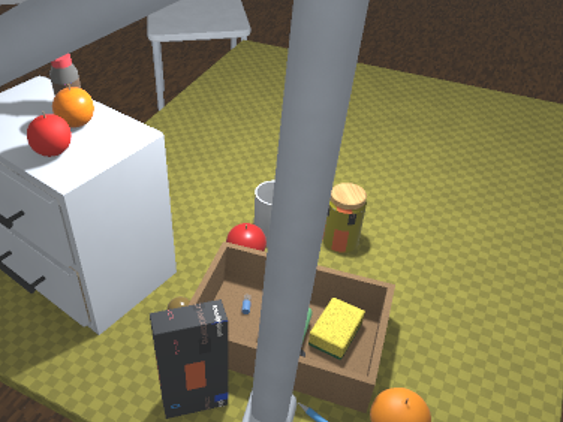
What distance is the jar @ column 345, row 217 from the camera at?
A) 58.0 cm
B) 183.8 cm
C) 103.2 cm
C
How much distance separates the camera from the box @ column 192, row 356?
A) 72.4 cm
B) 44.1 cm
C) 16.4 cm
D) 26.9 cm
A
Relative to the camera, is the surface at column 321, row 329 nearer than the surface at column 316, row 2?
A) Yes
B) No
B
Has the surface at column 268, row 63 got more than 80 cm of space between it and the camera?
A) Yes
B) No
A
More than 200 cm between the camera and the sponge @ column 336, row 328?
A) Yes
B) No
B
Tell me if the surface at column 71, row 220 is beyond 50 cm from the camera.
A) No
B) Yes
B
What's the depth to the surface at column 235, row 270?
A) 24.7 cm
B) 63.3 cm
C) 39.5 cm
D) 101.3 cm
D
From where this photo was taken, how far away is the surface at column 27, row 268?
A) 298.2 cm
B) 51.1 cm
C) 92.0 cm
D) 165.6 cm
C
